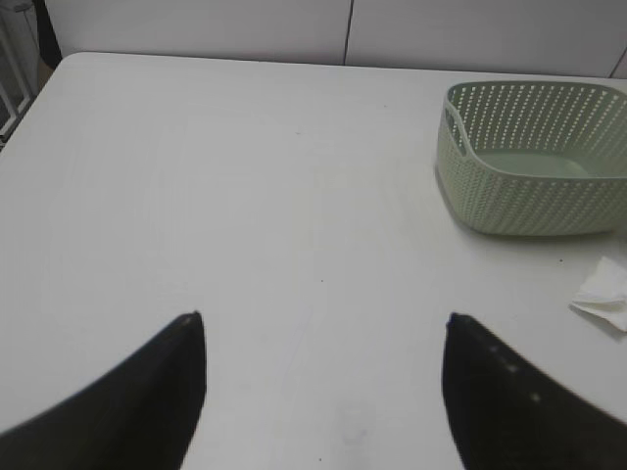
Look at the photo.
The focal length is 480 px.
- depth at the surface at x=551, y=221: 448 mm.
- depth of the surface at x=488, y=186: 429 mm.
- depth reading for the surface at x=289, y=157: 547 mm.
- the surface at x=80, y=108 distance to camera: 571 mm.
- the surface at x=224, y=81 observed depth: 640 mm.
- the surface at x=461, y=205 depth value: 474 mm.
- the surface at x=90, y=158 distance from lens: 514 mm.
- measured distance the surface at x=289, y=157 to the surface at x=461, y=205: 197 mm.
